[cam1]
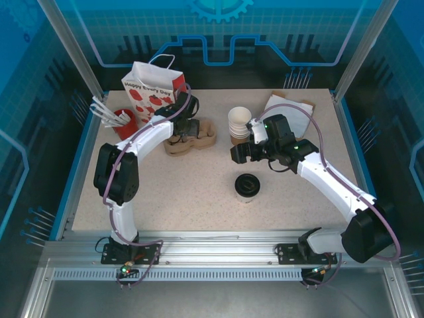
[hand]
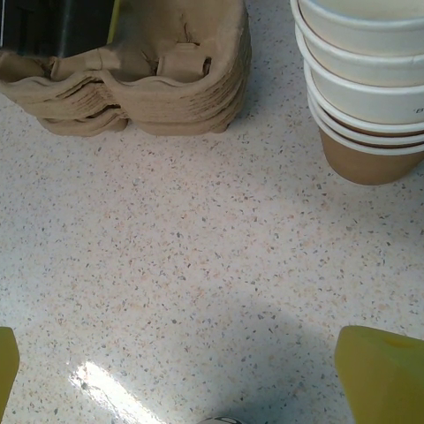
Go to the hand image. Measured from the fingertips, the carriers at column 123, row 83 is 0.21 m away.
